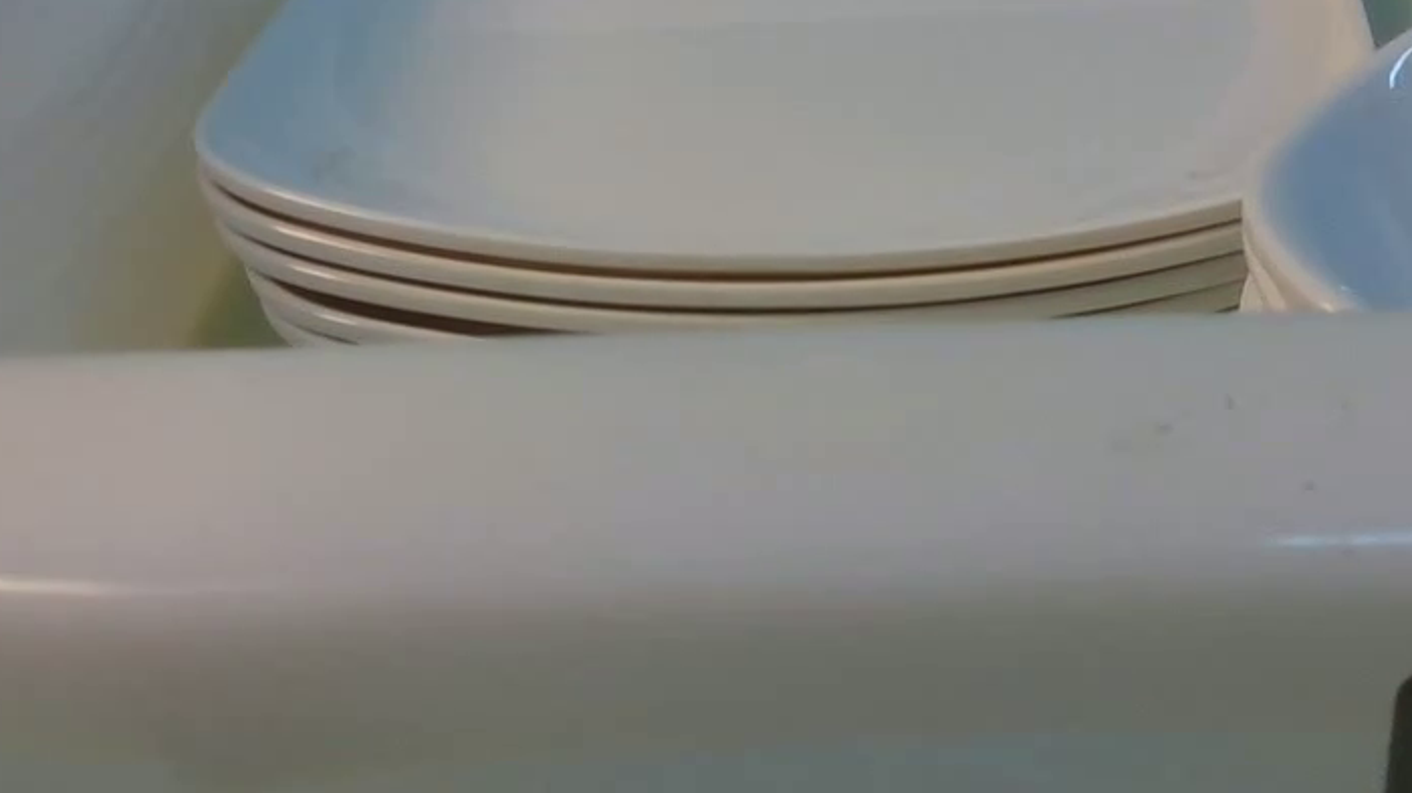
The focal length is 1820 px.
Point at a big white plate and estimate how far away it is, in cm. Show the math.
Pixel: (916, 21)
Edge pixels: (266, 31), (1359, 3)
Size in the image = sqrt((1359 - 266)^2 + (31 - 3)^2) = 1093 px
Physical size: about 23.0 cm
Distance = focal length * physical size / size in the image = 1820 * 23.0 / 1093 = 38.3 cm
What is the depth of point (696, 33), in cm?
40.7
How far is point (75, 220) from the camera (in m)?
0.348
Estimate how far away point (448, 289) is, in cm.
31.9
